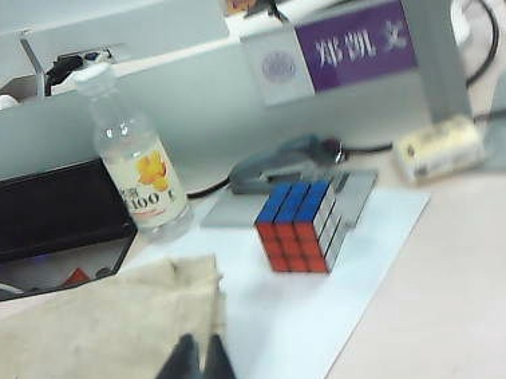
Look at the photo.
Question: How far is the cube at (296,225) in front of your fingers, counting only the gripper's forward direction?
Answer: About 335 mm.

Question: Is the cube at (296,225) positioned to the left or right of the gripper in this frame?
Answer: Going by the photo, right.

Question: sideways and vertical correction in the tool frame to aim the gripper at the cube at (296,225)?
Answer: The gripper should go 37 mm right and 284 mm down.

